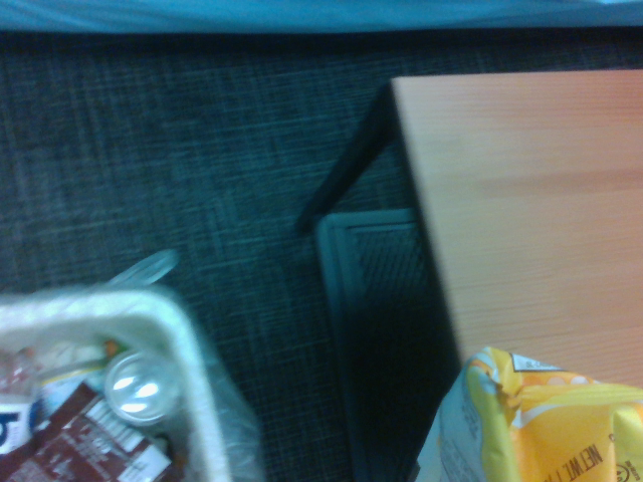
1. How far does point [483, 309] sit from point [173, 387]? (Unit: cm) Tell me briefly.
~22 centimetres
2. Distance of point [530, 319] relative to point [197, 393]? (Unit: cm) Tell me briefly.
Roughly 21 centimetres.
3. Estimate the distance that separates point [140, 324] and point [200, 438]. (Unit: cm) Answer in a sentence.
My estimate is 8 centimetres.
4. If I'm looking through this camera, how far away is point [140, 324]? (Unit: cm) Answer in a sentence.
Its depth is about 40 centimetres.
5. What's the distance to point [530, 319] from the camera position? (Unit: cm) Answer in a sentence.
I'd estimate 39 centimetres.
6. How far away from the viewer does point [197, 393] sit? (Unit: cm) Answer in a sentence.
I'd say 39 centimetres.
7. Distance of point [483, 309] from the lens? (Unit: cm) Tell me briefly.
Depth: 38 centimetres.
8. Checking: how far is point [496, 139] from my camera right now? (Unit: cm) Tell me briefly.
Approximately 40 centimetres.
